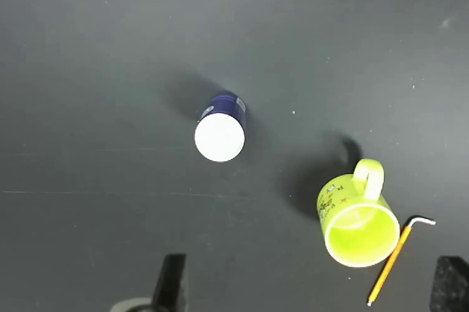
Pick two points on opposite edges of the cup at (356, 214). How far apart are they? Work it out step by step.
True size ≈ 12.1 cm
Endpoints: (345, 174), (371, 265)
Size in pixels = sqrt((371 - 345)^2 + (265 - 174)^2) = 95 px
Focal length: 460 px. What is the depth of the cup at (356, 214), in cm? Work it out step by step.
Distance = focal length * true size / size in pixels = 460 * 12.1 / 95 = 58.6 cm
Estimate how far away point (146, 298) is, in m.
0.72
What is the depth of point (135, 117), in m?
0.59
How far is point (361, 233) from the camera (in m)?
0.59
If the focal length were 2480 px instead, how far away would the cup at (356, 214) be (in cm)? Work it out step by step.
Distance = focal length * true size / size in pixels = 2480 * 12.1 / 95 = 315.9 cm
